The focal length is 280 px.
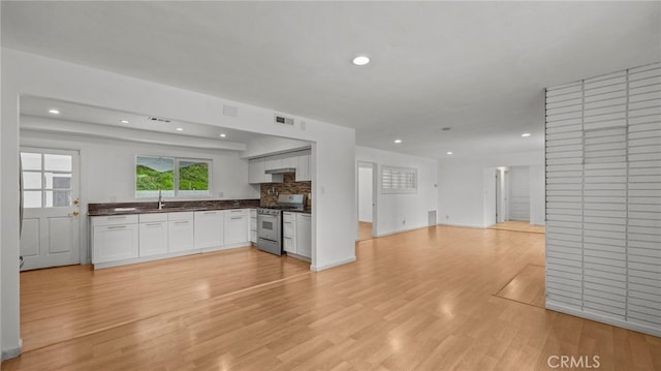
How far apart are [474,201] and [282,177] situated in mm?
6599

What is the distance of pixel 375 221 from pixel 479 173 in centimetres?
427

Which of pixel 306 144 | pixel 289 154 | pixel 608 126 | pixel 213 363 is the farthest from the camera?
pixel 289 154

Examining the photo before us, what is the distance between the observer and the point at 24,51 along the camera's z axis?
2.30 metres

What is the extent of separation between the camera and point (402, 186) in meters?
8.80

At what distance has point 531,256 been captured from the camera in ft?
18.1

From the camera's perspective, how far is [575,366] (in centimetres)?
216

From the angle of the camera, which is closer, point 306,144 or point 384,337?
point 384,337

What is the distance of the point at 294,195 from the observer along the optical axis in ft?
21.4

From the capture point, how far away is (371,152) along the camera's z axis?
7.76 meters

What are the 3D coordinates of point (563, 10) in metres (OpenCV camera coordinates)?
(1.50, -1.12, 1.79)

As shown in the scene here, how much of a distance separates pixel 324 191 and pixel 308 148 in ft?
3.85

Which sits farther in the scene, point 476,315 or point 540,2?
point 476,315

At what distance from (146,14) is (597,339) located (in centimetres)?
449

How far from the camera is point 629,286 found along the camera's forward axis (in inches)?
107

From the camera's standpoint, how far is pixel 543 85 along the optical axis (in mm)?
3117

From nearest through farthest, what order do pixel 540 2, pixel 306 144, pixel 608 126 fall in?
pixel 540 2
pixel 608 126
pixel 306 144

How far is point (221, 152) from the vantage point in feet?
22.7

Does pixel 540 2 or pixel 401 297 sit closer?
pixel 540 2

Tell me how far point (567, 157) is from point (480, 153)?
6073 millimetres

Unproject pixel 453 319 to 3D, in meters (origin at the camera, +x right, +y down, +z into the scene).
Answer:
(1.29, 1.40, 2.90)

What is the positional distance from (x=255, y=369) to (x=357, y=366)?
779 mm

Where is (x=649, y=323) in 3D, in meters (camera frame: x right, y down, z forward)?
(3.02, 1.31, 2.64)
